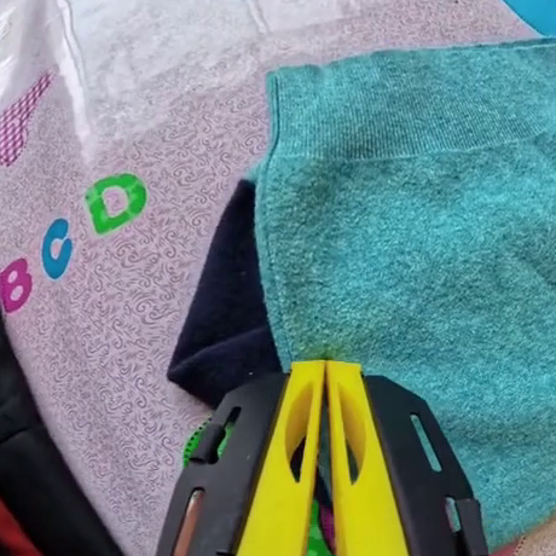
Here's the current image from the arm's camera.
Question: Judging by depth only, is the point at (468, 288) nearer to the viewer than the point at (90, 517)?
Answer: Yes.

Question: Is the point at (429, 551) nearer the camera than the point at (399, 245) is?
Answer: Yes.

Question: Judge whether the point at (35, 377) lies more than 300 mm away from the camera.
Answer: No.

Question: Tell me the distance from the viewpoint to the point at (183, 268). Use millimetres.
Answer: Approximately 199 mm.

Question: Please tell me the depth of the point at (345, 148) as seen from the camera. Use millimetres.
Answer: Approximately 182 mm.

